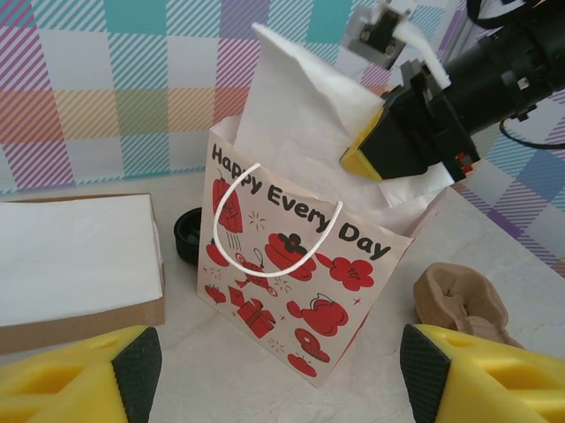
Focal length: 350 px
For this image, determine the depth of the white paper sheet at pixel (291, 106).
around 11.3 inches
Tell me how far into the scene the spot at (63, 238) sits, measured from the camera.
around 17.8 inches
If I'm looking through this camera, how far away is the spot at (124, 99)?
around 23.1 inches
For this image, determine the depth of the spot at (207, 349).
around 17.3 inches
The spot at (418, 397) — depth?
around 3.3 inches
